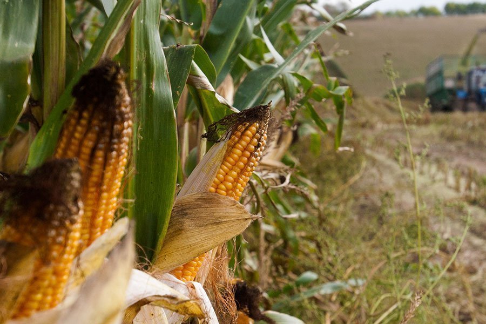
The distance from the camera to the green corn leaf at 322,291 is ninety-five centimetres.
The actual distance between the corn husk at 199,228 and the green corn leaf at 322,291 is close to fifty-four centimetres.
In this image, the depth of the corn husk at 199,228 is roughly forty-six centimetres.
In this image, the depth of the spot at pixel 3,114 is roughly forty-seven centimetres.
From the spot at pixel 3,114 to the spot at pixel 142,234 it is fourteen centimetres.
